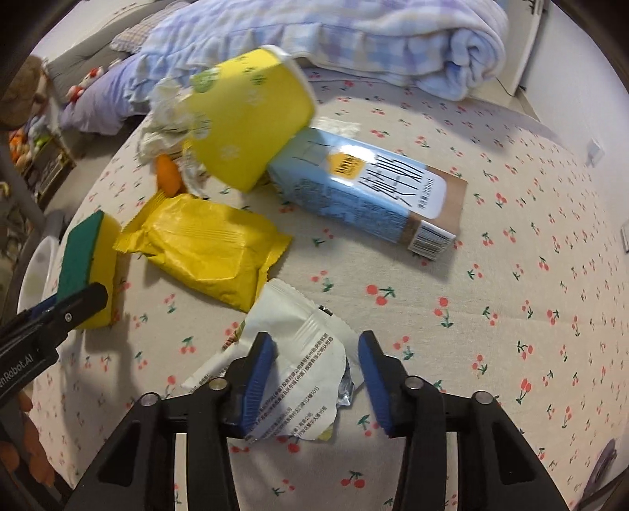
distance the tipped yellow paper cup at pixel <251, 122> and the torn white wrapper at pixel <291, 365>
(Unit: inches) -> 4.8 in
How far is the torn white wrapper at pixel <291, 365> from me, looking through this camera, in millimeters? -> 115 mm
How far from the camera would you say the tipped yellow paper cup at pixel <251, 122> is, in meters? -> 0.097 m
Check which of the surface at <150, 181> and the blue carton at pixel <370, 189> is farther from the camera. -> the surface at <150, 181>
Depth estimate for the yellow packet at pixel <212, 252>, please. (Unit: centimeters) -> 13.7 cm
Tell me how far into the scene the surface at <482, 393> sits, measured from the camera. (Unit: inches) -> 2.5 in
